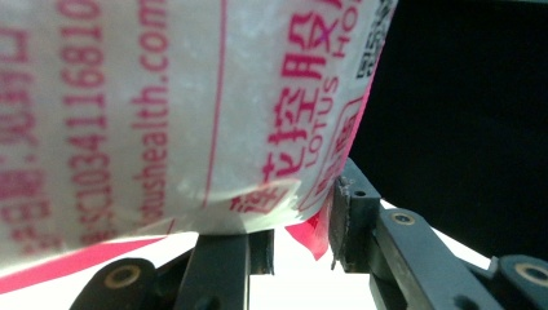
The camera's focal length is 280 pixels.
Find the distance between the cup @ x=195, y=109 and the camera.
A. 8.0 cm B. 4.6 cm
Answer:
B. 4.6 cm
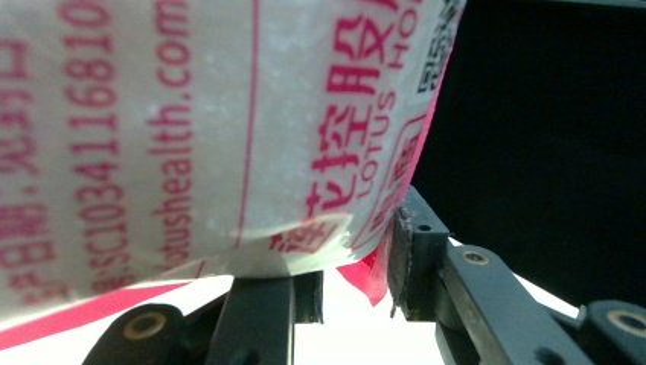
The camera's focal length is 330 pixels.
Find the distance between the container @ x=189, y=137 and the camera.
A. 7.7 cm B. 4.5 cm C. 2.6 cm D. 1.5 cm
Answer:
B. 4.5 cm
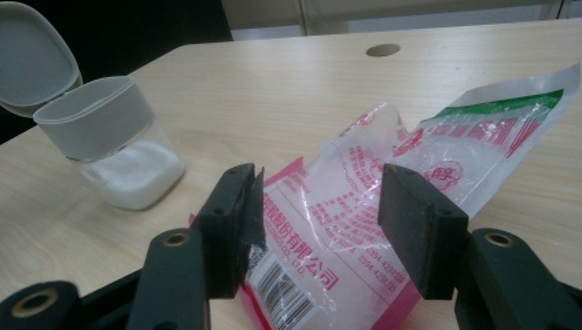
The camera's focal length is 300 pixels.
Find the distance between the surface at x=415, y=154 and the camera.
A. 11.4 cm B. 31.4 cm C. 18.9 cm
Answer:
C. 18.9 cm
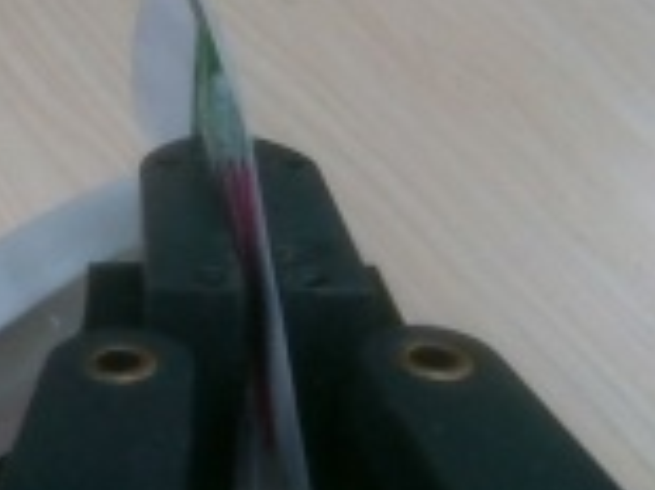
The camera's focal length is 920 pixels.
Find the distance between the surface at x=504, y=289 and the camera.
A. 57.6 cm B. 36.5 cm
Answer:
B. 36.5 cm
